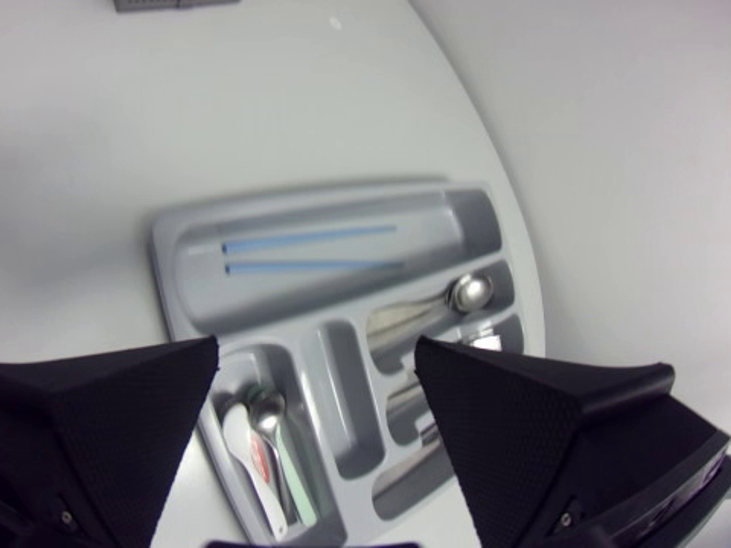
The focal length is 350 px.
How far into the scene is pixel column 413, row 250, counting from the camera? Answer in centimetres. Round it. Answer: Approximately 36 centimetres.
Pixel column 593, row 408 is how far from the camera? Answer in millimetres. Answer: Approximately 43 millimetres.
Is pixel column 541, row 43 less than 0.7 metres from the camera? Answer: Yes.
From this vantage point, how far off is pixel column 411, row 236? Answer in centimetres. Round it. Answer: Approximately 36 centimetres.
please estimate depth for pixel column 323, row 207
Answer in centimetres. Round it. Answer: Approximately 25 centimetres.
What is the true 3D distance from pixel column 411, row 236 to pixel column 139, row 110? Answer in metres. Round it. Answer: Approximately 0.28 metres.
